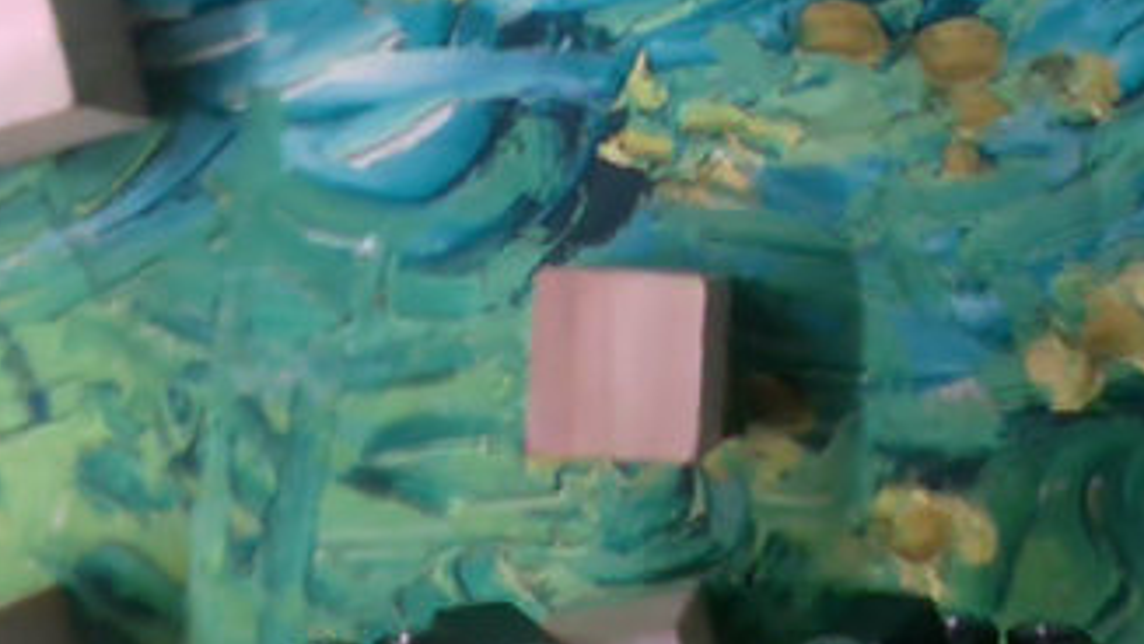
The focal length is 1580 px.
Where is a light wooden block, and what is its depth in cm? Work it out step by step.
Pixel: (634, 323)
Edge pixels: (627, 271), (627, 460)
Size in pixels = 460 - 271 = 189 px
Physical size ≈ 3.0 cm
Distance from the camera = focal length * physical size / size in pixels = 1580 * 3.0 / 189 = 25.1 cm
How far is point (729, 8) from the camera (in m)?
0.280
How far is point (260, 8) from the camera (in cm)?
29.3
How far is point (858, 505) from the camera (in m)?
0.273
